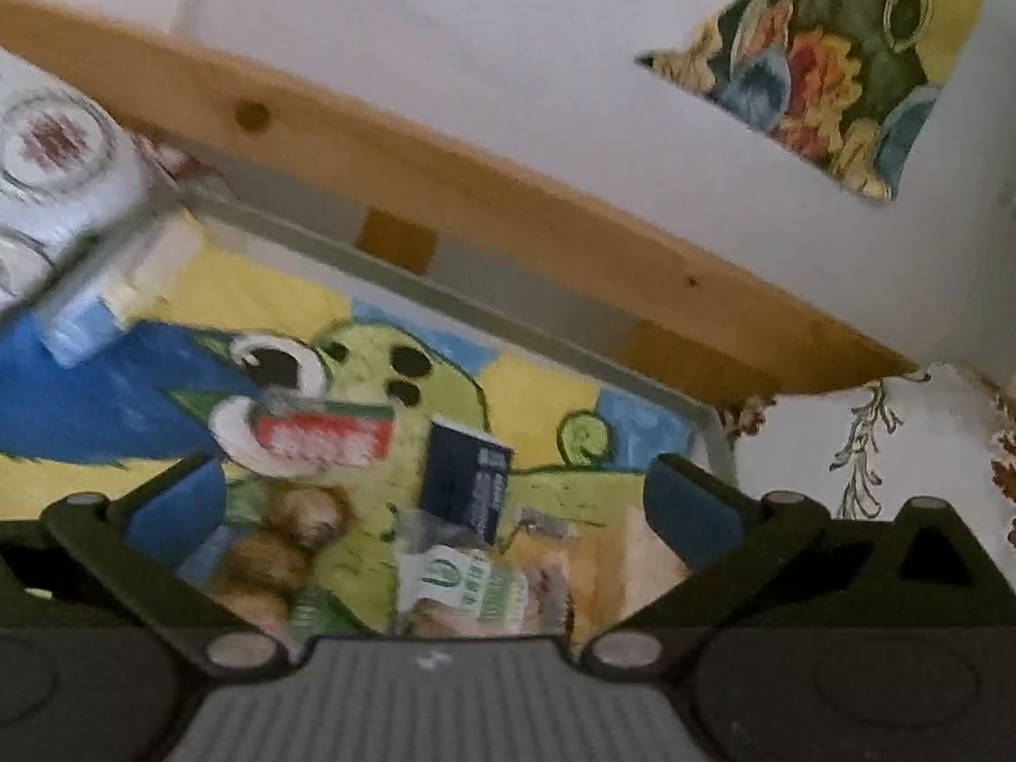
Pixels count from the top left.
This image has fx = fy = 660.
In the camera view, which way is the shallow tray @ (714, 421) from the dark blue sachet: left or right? Right.
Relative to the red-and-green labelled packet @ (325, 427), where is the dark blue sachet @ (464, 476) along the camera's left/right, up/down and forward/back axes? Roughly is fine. Right 63 mm, then down 29 mm, then forward 24 mm.
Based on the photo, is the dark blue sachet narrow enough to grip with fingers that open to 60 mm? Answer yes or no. Yes.
